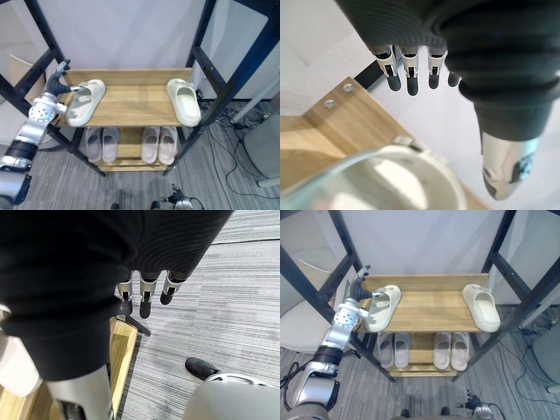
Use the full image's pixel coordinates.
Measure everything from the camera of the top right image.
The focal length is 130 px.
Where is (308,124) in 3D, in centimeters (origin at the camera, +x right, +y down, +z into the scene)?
(-8.9, 1.2, 10.3)

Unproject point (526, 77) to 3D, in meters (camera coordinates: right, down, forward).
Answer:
(0.034, -0.011, 0.044)

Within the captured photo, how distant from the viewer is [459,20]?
0.045 meters

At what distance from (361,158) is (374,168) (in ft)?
0.040

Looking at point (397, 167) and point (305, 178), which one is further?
point (397, 167)

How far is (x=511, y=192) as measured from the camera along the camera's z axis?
3.10 inches

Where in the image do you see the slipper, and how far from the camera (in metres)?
(389, 175), 0.094 metres

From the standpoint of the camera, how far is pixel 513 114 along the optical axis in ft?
0.169

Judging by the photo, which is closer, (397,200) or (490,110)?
(490,110)

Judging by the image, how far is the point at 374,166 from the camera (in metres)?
0.090

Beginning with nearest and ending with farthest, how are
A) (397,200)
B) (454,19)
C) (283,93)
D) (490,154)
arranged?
(454,19) → (490,154) → (397,200) → (283,93)

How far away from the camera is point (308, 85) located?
0.540 ft

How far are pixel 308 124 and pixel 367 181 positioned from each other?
0.215 feet

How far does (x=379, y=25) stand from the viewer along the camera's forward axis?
0.061 metres

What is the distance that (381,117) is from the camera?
98 mm

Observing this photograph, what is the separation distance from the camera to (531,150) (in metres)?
0.078

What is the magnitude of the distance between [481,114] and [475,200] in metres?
0.122
